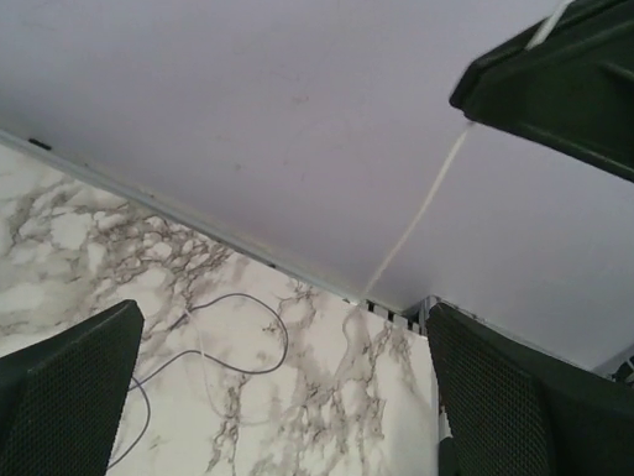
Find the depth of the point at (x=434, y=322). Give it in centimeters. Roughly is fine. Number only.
15

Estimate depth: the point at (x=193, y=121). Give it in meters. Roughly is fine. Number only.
0.59

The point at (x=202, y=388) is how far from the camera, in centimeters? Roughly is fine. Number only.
44

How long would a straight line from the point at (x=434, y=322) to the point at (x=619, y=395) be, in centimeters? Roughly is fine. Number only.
7

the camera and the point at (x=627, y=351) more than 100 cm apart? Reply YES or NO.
NO

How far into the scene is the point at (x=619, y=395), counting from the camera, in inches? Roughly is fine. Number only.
3

